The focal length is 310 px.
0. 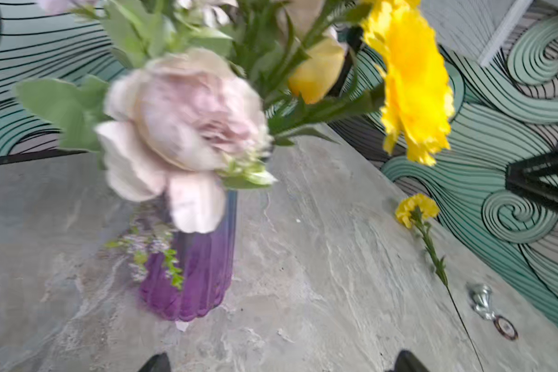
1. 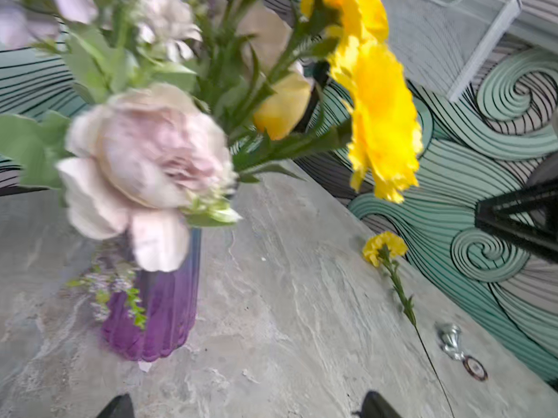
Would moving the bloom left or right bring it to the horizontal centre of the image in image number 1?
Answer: Right.
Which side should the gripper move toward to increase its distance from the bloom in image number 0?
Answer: Right.
